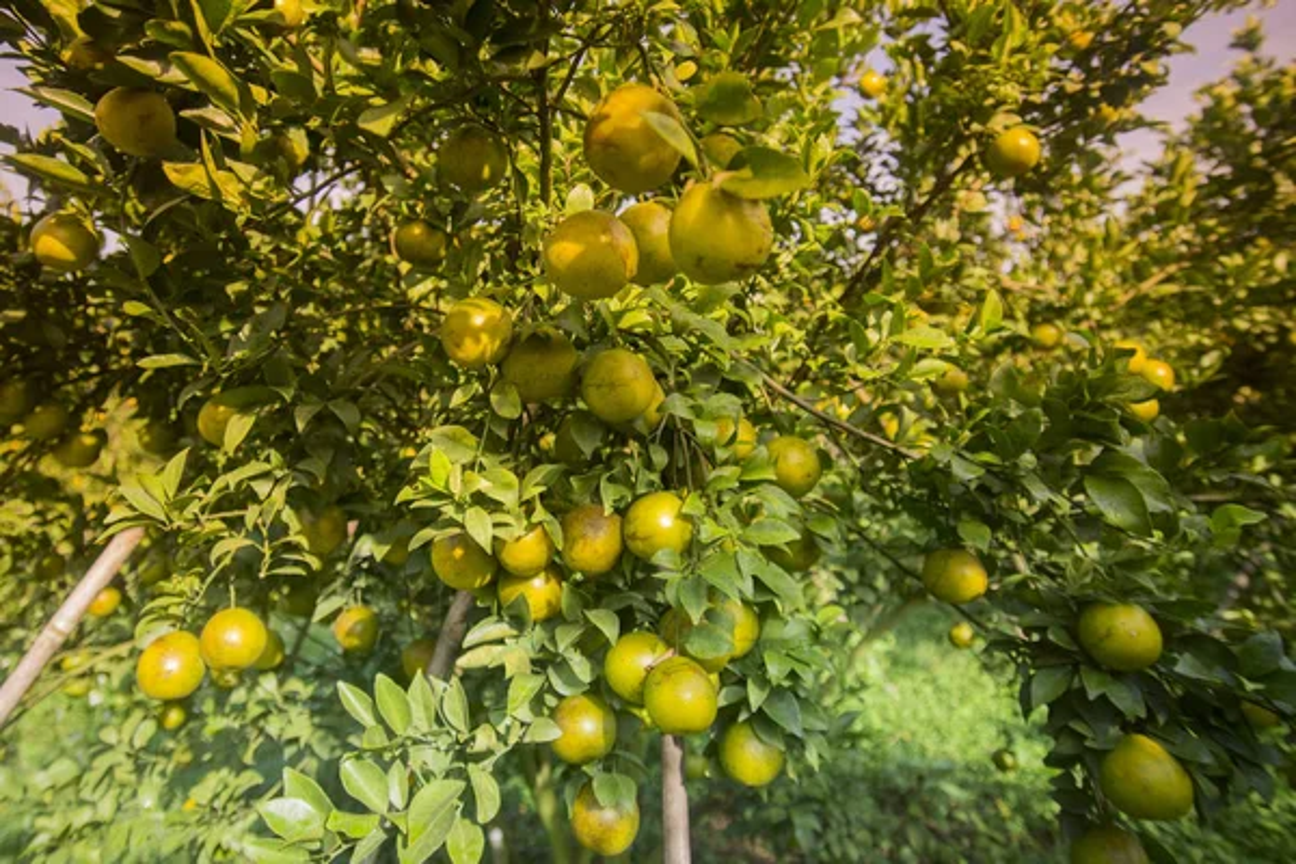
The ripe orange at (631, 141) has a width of 6 centimeters.
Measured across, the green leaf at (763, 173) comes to 3 centimeters.
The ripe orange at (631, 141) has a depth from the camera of 51 centimeters.
